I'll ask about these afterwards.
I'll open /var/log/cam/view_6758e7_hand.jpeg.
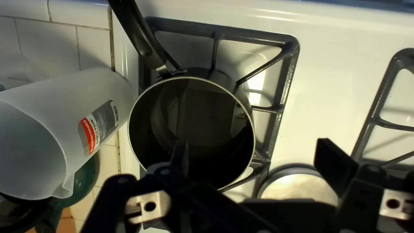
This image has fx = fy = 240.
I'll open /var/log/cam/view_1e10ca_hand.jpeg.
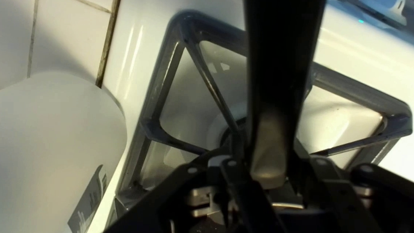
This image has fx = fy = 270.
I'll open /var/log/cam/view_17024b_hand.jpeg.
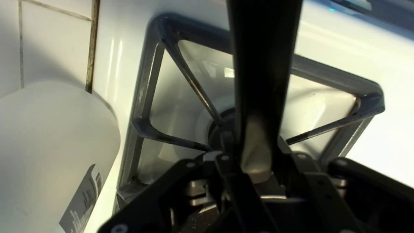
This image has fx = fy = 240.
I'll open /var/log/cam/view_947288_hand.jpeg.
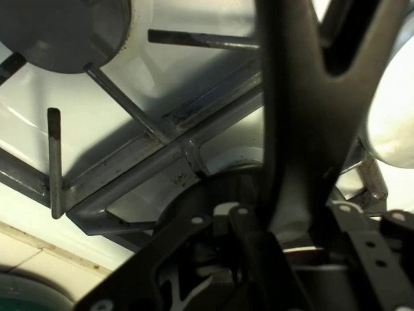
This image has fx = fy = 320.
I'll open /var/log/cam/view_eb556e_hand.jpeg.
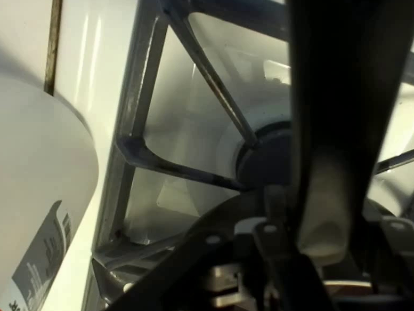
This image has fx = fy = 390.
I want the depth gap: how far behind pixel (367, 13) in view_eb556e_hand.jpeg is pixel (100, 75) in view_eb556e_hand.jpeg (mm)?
approximately 179 millimeters
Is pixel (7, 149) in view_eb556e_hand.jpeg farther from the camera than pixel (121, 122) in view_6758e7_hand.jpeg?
no
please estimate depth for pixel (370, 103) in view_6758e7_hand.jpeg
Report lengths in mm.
approximately 398 millimeters
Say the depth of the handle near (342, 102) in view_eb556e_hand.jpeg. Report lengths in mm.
approximately 99 millimeters
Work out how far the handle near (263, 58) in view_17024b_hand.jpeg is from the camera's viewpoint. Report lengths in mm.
approximately 101 millimeters
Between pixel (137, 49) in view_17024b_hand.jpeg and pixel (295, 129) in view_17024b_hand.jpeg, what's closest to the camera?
pixel (137, 49) in view_17024b_hand.jpeg
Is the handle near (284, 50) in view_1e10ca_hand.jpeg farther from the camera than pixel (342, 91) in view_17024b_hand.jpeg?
no
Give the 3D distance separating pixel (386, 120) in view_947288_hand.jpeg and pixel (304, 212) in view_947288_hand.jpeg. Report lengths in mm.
approximately 169 millimeters
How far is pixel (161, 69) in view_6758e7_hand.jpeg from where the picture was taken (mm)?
approximately 304 millimeters
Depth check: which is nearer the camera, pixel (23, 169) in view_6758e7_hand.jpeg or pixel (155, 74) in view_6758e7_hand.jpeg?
pixel (23, 169) in view_6758e7_hand.jpeg
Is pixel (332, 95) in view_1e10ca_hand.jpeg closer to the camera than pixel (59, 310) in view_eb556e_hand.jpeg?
yes
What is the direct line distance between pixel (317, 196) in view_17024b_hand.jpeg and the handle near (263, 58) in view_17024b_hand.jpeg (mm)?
approximately 59 millimeters
